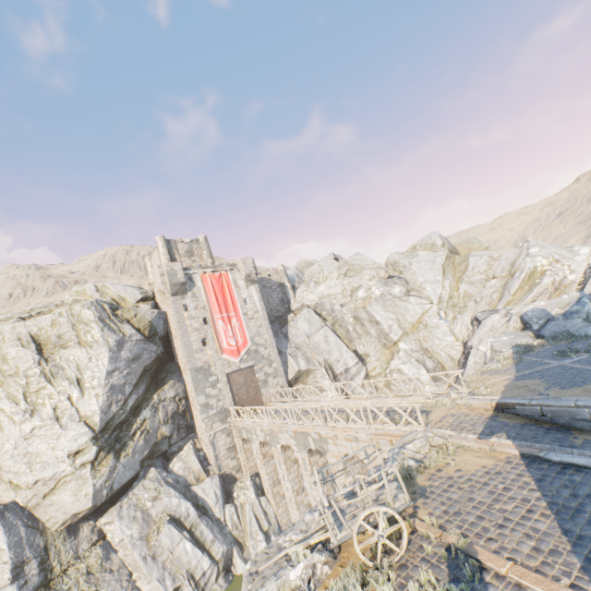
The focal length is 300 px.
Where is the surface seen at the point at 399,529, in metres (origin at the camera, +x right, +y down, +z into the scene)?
(2.57, 5.80, 7.32)

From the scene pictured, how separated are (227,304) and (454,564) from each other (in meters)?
25.1

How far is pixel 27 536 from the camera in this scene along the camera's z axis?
16.8m

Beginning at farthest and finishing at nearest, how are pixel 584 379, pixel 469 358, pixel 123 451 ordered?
pixel 469 358, pixel 123 451, pixel 584 379

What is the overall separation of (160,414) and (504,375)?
23755 millimetres

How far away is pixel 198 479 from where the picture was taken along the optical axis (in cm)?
2266

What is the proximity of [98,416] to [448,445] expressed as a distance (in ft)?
68.5

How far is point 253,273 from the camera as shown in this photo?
3094 centimetres

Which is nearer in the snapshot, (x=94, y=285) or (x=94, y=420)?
(x=94, y=420)

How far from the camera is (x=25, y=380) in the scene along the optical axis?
19.9 meters

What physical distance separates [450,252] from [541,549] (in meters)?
34.4

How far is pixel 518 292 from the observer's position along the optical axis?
84.5ft

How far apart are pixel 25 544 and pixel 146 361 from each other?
461 inches

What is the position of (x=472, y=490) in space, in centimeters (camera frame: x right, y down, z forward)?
(471, 520, 788)

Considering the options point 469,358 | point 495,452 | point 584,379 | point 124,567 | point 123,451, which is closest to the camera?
point 495,452

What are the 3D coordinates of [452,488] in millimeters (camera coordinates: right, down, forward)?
(4362, 5360, 8188)

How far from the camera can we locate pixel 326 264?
41.1 m

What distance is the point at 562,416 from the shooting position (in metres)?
10.7

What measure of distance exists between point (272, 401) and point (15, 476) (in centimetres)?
1820

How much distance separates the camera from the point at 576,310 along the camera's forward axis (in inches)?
822

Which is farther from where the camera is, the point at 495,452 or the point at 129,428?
the point at 129,428

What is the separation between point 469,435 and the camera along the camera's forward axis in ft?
34.9

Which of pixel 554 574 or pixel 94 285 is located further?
pixel 94 285
